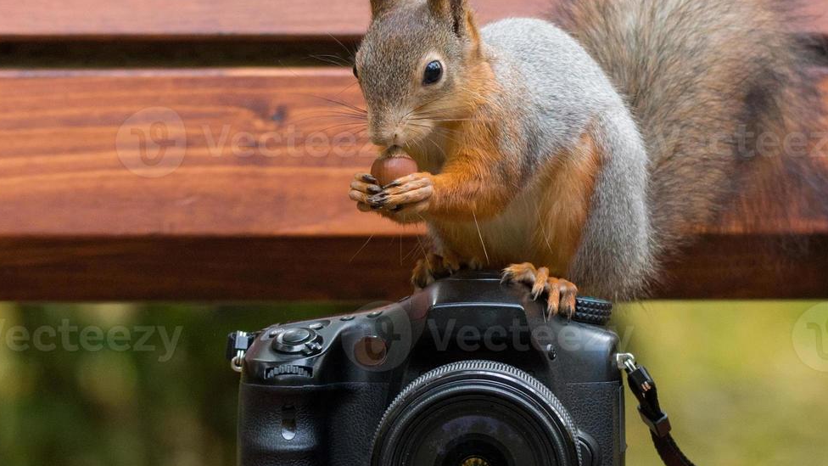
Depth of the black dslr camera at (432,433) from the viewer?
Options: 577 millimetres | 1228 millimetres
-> 577 millimetres
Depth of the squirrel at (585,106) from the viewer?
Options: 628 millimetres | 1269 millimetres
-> 628 millimetres
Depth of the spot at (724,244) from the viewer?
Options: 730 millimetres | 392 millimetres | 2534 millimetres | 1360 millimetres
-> 730 millimetres
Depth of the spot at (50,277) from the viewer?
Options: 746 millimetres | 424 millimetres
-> 746 millimetres
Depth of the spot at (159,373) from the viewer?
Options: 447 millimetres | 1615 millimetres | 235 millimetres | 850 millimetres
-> 850 millimetres
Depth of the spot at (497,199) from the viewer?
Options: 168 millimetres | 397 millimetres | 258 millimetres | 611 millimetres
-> 611 millimetres
